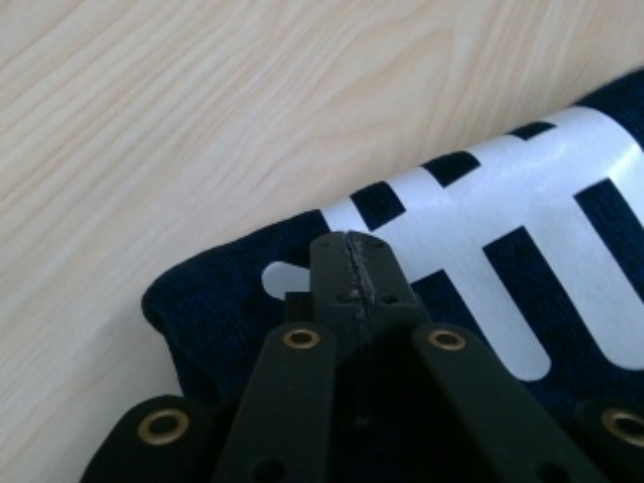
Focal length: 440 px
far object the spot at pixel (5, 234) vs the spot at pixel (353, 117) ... spot at pixel (353, 117)
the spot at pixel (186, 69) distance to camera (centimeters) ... 15.4
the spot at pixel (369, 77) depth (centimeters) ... 16.8
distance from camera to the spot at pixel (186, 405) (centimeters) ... 5.9
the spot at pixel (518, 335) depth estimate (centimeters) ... 11.1
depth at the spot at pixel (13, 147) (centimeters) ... 13.1
